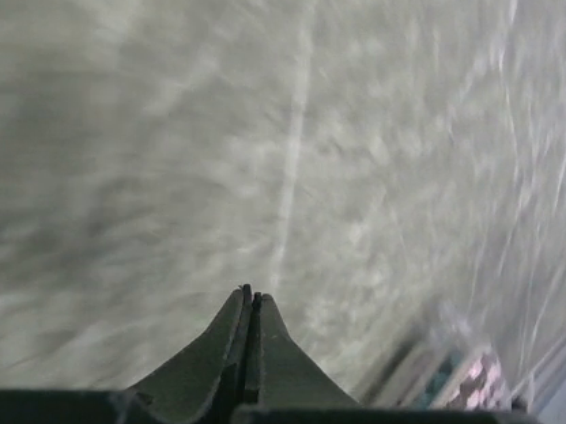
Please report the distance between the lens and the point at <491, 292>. Around 18.5 in.
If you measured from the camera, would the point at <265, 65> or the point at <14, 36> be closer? The point at <14, 36>.
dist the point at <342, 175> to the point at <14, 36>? Around 7.2 in.
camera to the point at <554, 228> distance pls Around 21.8 in.
